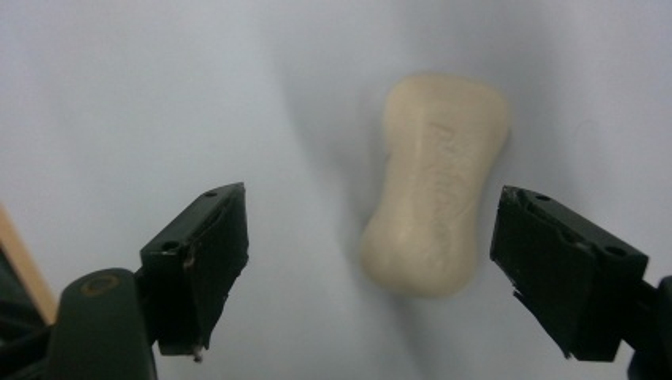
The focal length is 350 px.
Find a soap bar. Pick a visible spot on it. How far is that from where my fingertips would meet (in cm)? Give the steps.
Where the fingertips would meet: pixel (362, 216), depth: about 11.2 cm
Soap bar: pixel (435, 186), depth: about 13.0 cm
Ahead = object depth - fingertip depth = 13.0 - 11.2 = 1.8 cm
Right of the fingertips: about 2.9 cm
Down from the fingertips: about -1.0 cm
Total distance = sqrt(ahead^2 + right^2 + down^2) = sqrt(1.8^2 + 2.9^2 + (-1.0)^2) = 3.6 cm
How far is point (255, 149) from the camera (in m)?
0.161
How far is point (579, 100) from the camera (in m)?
0.156
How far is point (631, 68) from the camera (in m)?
0.153
